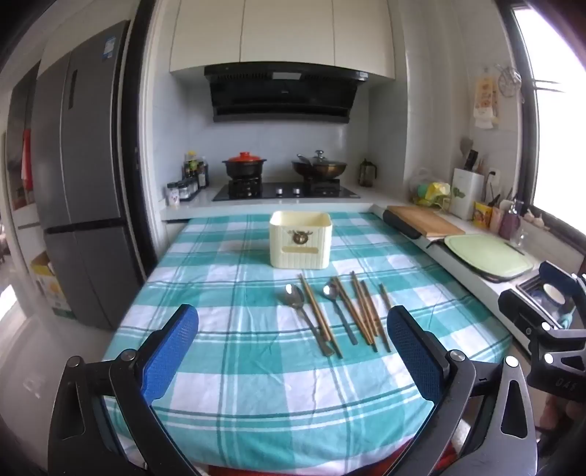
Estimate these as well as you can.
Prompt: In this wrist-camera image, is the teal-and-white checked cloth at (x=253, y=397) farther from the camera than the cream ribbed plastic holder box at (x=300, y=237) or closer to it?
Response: Closer

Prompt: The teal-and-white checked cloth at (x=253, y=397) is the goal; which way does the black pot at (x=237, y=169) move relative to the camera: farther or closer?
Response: Closer

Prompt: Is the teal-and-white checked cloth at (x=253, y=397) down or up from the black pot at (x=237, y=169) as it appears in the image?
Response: Down

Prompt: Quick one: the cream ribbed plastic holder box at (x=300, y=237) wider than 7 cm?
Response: Yep

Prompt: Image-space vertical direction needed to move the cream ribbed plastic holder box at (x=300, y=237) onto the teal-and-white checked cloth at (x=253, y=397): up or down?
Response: Down

